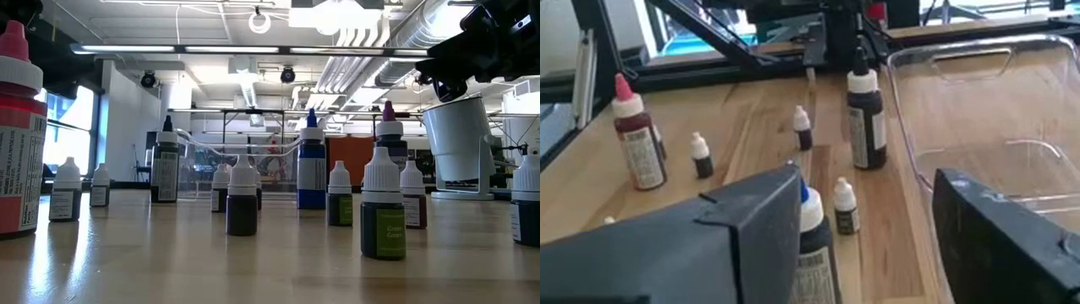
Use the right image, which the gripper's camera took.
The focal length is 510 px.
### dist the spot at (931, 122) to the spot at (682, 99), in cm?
Around 36.0 cm

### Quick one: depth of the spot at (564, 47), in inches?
Around 133.9 in

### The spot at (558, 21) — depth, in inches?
Around 130.1 in

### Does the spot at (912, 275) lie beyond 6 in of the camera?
Yes

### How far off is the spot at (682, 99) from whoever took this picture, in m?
Around 0.738 m

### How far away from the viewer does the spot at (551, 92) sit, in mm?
Around 793 mm

